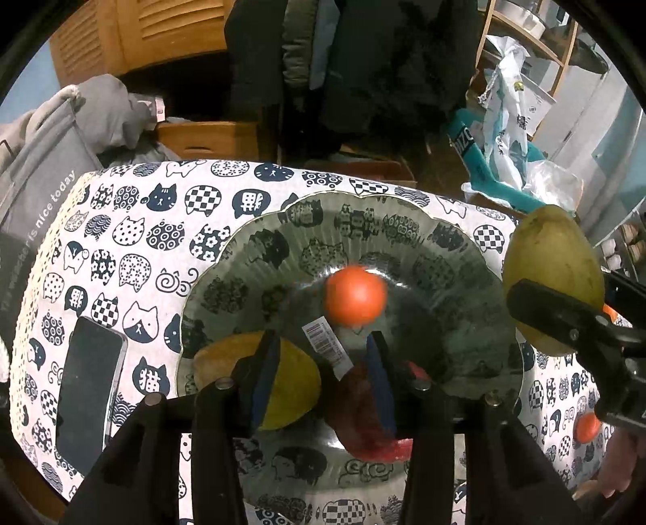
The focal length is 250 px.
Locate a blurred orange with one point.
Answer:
(354, 296)

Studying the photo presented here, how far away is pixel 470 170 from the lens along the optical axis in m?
0.383

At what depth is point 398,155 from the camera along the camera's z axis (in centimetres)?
62.6

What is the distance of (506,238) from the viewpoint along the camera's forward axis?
224 mm

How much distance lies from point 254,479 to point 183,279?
0.178 m

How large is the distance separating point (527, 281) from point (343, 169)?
620 mm

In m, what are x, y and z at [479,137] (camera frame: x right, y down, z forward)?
(0.346, -0.296, 0.401)

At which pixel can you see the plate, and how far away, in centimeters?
(404,226), 21.5 centimeters

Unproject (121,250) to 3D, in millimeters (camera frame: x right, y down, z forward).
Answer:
(-202, -22, 190)

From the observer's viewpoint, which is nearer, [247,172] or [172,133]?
[247,172]

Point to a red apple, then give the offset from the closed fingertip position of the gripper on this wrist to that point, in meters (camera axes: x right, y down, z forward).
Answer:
[363,424], offset (0.023, 0.048, -0.015)

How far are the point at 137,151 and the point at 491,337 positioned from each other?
793 millimetres

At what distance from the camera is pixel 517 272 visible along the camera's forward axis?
8.7cm

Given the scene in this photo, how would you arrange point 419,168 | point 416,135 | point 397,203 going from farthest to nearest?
point 419,168, point 416,135, point 397,203

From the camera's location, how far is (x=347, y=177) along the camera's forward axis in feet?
0.809

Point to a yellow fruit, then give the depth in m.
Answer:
(295, 384), 0.127 m

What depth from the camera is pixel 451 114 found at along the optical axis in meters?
0.389

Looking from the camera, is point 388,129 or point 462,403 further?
point 388,129

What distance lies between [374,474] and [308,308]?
0.151 meters

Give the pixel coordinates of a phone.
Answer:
(91,400)

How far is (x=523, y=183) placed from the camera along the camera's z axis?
0.386 metres

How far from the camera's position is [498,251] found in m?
0.221
